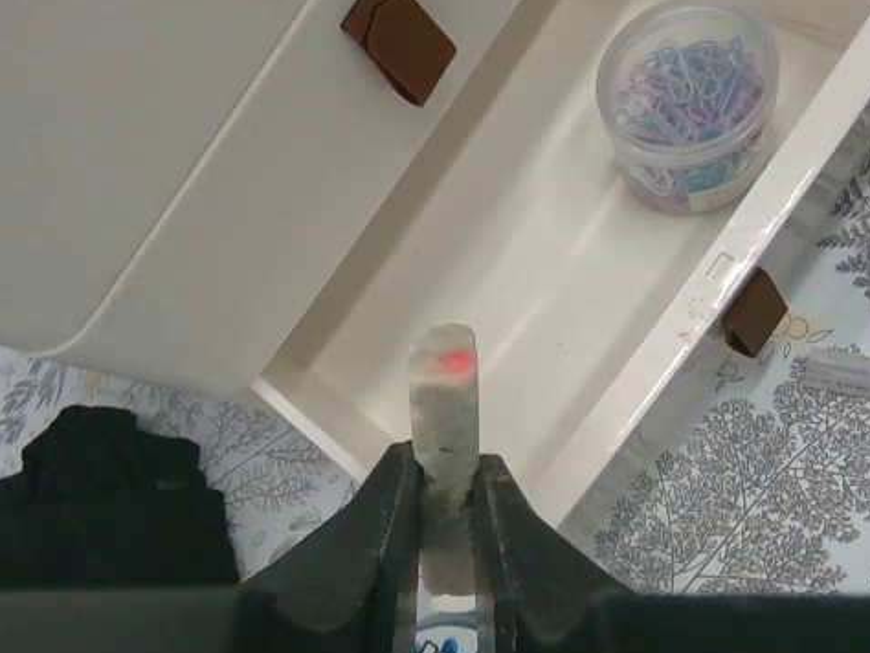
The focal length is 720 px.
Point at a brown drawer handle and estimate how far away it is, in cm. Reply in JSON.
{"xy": [391, 28], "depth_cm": 20.4}
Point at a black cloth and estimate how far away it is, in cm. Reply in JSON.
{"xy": [111, 505], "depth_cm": 32.4}
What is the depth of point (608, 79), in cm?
26.0
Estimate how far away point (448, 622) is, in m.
0.227
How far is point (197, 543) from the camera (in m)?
0.322
